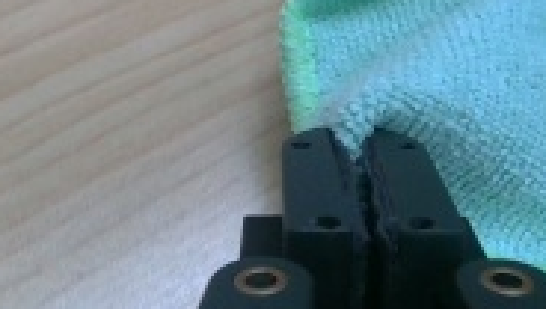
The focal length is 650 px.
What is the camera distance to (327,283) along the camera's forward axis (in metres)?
0.083

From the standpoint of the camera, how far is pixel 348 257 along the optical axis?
8.3cm

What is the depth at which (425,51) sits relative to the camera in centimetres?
12.3

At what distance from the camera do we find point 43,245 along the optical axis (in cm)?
13.3

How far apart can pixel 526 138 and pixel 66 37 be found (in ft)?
0.366

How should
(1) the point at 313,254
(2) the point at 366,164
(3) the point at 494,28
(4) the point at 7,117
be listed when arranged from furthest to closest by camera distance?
(4) the point at 7,117
(3) the point at 494,28
(2) the point at 366,164
(1) the point at 313,254

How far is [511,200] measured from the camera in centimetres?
11.6

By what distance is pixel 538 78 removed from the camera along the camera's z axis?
0.413 feet

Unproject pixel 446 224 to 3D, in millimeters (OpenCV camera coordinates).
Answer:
(23, 9, 82)

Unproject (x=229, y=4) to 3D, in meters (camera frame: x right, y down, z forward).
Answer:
(-0.011, -0.040, 0.178)

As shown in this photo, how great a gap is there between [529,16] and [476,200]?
0.156 feet

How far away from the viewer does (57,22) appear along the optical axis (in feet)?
0.546

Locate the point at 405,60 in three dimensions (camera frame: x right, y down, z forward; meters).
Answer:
(0.025, -0.018, 0.123)

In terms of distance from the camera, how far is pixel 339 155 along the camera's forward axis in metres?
0.105

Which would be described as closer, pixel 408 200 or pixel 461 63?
pixel 408 200

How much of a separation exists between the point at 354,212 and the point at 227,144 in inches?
2.74

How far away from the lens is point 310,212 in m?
0.087

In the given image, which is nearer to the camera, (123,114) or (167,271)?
(167,271)

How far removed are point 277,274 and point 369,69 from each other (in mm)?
63

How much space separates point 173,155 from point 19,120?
35mm

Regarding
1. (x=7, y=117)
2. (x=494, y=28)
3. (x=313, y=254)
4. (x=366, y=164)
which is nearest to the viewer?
(x=313, y=254)

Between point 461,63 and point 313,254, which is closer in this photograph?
point 313,254

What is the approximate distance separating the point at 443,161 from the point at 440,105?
0.010 m
